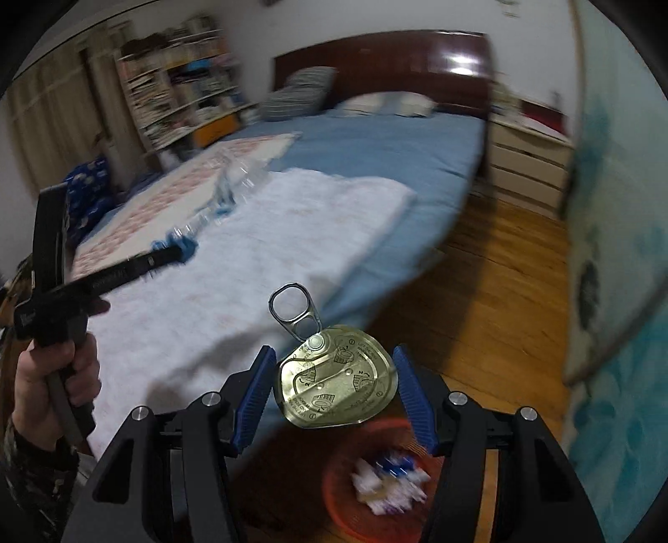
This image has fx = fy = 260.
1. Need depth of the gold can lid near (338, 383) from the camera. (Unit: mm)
104
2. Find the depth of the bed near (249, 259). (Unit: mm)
466
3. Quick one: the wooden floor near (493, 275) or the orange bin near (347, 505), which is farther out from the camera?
wooden floor
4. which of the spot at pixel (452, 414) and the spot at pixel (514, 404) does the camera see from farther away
spot at pixel (514, 404)
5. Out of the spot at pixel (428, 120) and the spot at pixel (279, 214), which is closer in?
spot at pixel (279, 214)
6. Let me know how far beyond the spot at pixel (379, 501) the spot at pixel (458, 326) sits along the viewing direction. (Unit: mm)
352
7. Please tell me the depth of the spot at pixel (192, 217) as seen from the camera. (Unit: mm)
605
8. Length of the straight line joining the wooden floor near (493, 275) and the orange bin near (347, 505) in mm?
978
